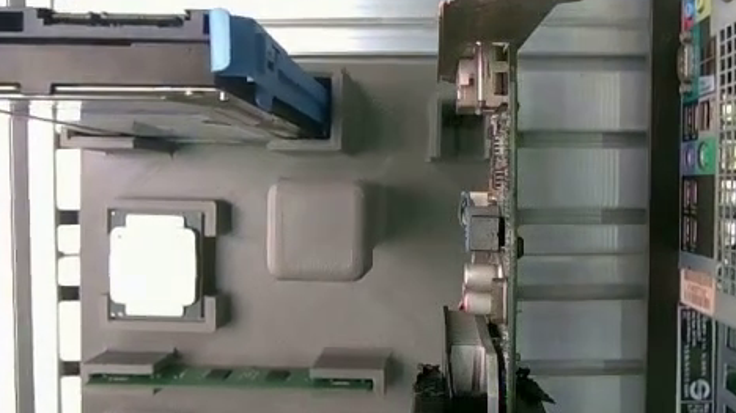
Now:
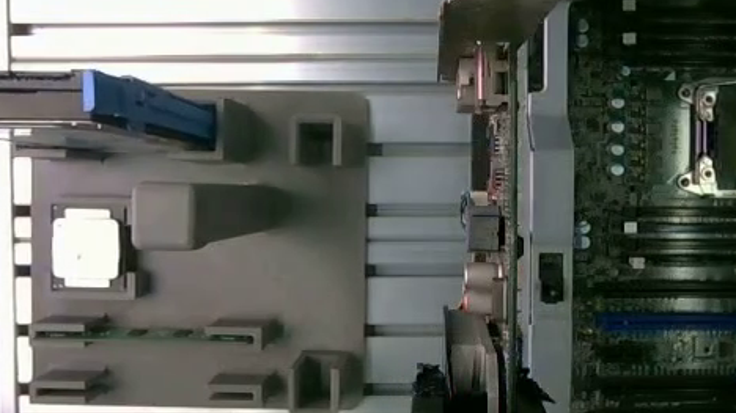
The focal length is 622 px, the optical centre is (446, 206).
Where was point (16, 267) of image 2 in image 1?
[60, 289]
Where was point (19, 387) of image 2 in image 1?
out of view
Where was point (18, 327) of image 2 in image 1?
[62, 364]
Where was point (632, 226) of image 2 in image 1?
out of view
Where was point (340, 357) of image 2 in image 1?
hidden
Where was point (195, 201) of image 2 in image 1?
[365, 210]
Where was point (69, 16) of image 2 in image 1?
out of view
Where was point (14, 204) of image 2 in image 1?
[58, 209]
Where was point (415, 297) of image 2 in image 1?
[569, 327]
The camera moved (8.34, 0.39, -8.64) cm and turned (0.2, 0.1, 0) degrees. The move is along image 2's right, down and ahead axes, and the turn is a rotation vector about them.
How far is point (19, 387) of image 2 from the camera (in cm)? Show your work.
Same point in image 1: out of view, so can't triangulate
Depth ~ 41.1 cm
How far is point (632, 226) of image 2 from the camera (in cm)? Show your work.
Same point in image 1: out of view, so can't triangulate
Depth ~ 37.0 cm
